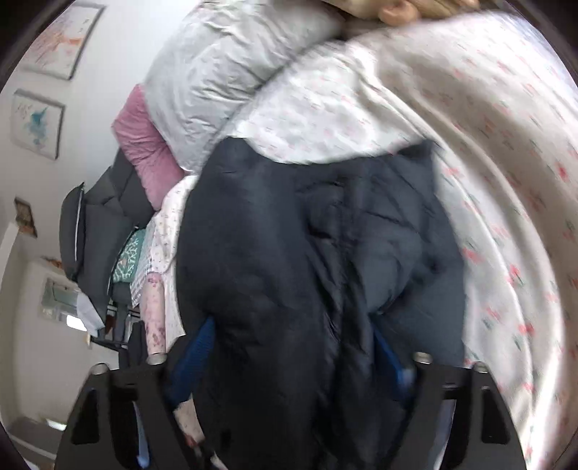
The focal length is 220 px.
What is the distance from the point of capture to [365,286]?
0.100 meters

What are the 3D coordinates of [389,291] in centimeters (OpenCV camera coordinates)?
(5.1, 2.1, 10.5)

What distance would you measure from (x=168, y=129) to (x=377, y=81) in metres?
0.750

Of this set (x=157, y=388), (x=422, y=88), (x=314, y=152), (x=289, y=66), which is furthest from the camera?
(x=289, y=66)

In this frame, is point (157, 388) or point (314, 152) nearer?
point (157, 388)

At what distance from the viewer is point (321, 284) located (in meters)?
0.106

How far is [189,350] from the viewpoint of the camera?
0.075 metres

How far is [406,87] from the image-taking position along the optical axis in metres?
0.200

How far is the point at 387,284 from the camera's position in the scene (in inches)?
4.13

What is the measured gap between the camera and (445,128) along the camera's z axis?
0.162 m

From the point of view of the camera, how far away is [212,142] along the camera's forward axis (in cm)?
64.2

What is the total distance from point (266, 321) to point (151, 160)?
1.123m

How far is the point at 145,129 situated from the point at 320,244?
3.648 ft

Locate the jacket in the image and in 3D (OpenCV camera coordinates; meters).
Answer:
[307,253], at (0.010, 0.001, 0.115)

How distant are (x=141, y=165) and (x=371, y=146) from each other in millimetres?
1133

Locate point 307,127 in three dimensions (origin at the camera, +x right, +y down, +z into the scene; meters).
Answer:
(0.030, -0.206, 0.331)

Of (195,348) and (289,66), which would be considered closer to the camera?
(195,348)

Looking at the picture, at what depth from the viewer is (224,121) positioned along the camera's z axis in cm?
63.2
